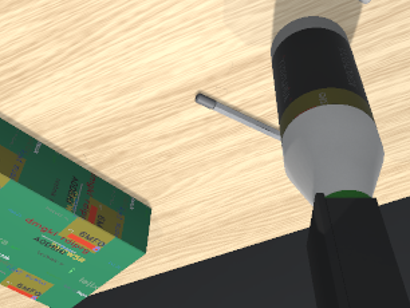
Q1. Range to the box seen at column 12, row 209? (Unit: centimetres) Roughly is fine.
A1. Close to 43 cm.

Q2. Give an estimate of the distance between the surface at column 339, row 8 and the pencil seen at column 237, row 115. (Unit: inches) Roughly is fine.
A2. Straight line: 4 in.

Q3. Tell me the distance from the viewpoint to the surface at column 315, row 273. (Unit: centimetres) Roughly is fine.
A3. 10 cm or so.

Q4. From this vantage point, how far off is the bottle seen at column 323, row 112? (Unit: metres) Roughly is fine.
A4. Depth: 0.30 m.

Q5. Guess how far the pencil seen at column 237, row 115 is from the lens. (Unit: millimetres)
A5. Depth: 422 mm.

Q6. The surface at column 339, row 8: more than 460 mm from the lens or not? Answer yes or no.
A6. no

